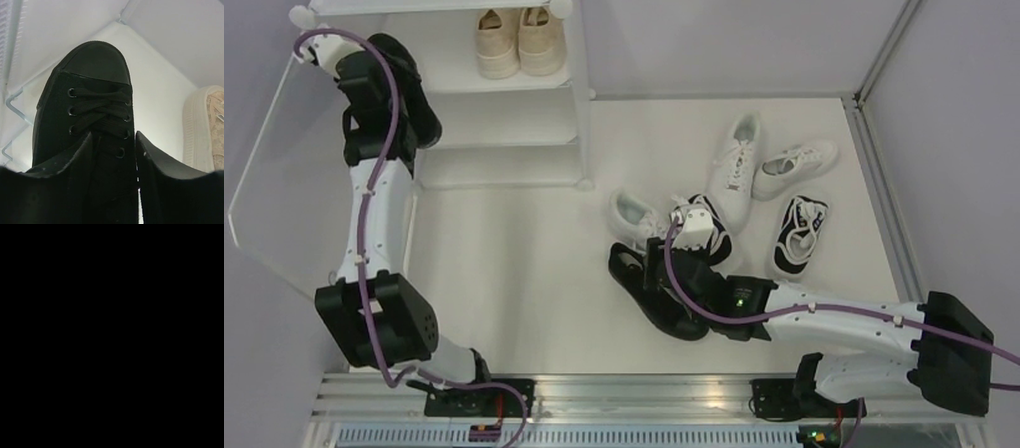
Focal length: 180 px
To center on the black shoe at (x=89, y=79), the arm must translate left.
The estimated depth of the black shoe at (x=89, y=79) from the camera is 14.8 cm.
